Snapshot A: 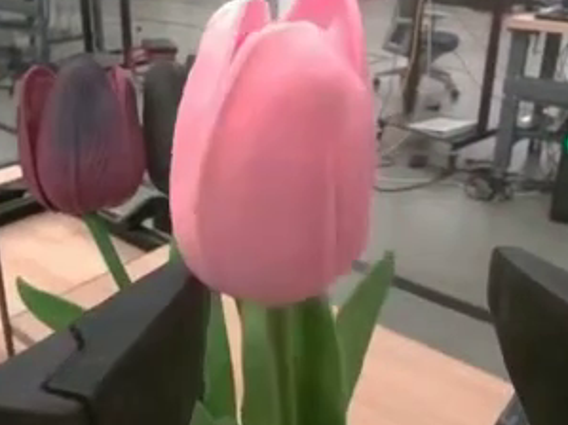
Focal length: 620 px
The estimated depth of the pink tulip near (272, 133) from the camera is 0.079 m.
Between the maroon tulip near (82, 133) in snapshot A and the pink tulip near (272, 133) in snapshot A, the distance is 0.117 m.
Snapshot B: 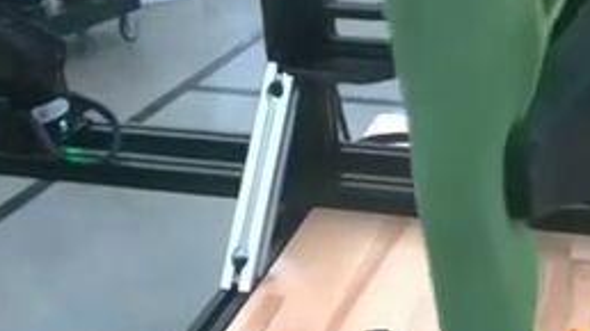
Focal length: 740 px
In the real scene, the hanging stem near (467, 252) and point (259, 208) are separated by 0.400 m, point to point.
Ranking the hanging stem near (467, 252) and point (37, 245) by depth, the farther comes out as point (37, 245).
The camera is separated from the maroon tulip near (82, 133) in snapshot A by 0.180 m.
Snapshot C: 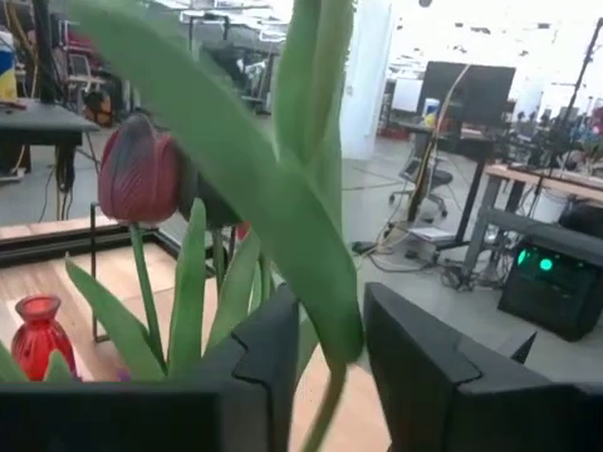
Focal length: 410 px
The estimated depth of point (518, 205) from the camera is 3.045 m.
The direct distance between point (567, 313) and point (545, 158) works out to 1.083 m.
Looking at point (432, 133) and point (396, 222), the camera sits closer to point (432, 133).
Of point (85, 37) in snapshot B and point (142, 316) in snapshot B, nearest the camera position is point (142, 316) in snapshot B.
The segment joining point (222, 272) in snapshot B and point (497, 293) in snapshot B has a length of 0.399 m.
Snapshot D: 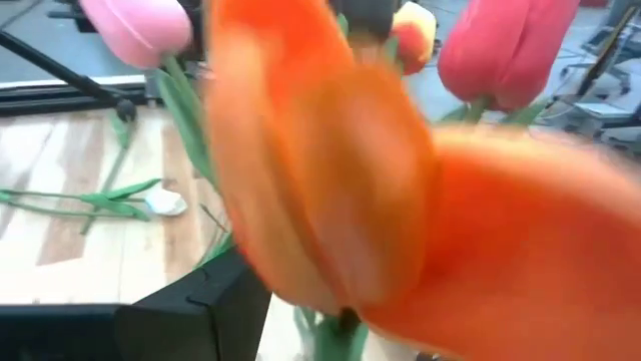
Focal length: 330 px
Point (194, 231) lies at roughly 0.418 m from the camera.
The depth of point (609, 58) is 2.867 m.
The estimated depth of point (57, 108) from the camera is 0.624 m.
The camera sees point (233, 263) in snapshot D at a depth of 0.078 m.
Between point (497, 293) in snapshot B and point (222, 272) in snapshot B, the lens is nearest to point (497, 293) in snapshot B.
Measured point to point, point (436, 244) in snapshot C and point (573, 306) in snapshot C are 1.079 m apart.
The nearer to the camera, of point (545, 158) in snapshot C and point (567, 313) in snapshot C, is point (567, 313) in snapshot C.
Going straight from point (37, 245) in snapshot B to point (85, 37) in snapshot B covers 1.975 m.
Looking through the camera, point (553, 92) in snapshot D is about 3.075 m away.
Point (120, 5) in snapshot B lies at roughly 3.753 m from the camera.
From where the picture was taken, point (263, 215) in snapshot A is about 0.082 m away.
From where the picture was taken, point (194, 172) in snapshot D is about 0.515 m away.
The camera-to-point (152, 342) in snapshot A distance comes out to 0.076 m.
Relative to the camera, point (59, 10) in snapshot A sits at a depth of 4.726 m.
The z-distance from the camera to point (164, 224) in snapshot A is 0.757 m.
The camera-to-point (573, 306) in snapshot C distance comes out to 2.329 m.
